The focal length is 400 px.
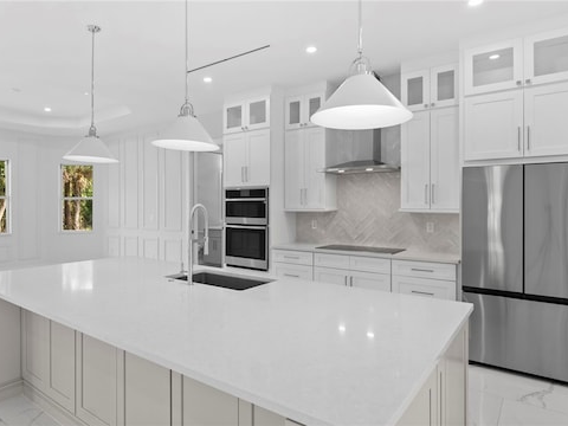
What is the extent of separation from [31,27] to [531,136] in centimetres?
399

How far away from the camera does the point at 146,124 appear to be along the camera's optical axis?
663 cm

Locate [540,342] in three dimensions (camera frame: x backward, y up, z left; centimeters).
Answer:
(-314, -96, -189)

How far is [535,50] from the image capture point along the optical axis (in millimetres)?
3267

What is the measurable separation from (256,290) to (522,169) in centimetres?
231

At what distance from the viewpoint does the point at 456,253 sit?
3.99m

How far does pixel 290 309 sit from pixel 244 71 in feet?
9.92

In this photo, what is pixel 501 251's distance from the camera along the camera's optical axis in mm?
3259

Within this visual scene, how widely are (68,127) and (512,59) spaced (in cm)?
650

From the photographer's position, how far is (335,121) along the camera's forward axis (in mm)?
1939

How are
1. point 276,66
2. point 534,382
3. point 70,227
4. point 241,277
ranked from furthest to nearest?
point 70,227
point 276,66
point 534,382
point 241,277

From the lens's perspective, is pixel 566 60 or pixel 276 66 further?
pixel 276 66

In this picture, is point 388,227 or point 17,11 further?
point 388,227

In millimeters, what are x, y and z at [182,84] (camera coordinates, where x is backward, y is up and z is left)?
(-4538, 1483, 1174)

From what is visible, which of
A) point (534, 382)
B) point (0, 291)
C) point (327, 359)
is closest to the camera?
point (327, 359)

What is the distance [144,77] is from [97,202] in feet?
13.5

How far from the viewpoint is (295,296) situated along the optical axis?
6.76 ft

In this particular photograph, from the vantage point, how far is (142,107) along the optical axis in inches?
216

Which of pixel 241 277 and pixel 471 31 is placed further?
pixel 471 31

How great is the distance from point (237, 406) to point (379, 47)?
3263mm

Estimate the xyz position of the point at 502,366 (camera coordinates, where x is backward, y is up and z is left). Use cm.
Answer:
(-327, -120, -169)

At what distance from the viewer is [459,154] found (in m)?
3.56

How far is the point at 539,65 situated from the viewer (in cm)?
325
